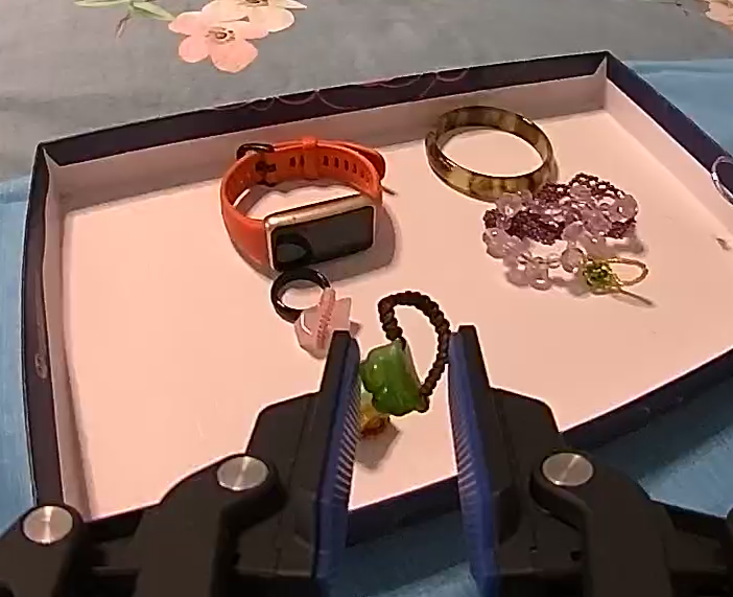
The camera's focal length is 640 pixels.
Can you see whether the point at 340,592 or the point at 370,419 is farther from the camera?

The point at 370,419 is the farther one.

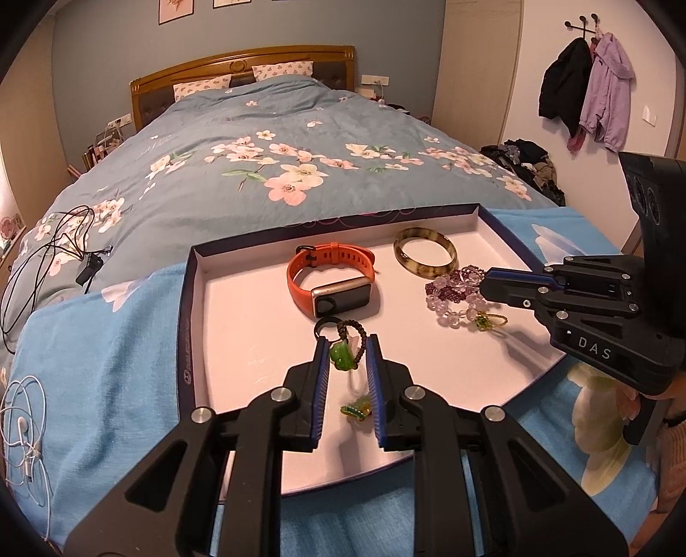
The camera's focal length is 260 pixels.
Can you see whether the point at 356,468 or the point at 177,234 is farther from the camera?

The point at 177,234 is the farther one.

